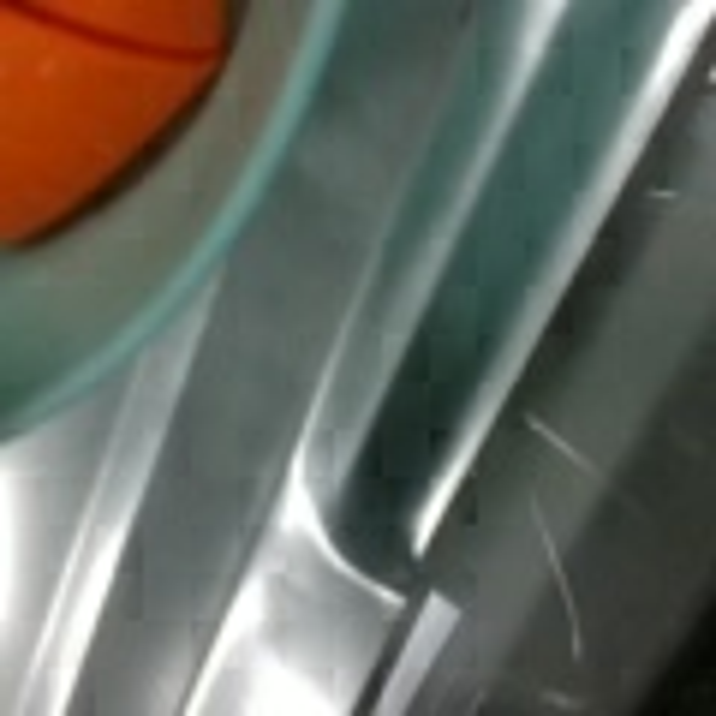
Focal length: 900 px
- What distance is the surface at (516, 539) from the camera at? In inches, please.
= 7.8
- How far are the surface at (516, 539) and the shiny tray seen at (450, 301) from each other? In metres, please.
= 0.094
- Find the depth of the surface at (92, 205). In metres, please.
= 0.097
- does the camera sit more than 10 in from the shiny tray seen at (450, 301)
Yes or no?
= no
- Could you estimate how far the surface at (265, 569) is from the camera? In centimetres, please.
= 13.8
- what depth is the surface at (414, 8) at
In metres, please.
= 0.110
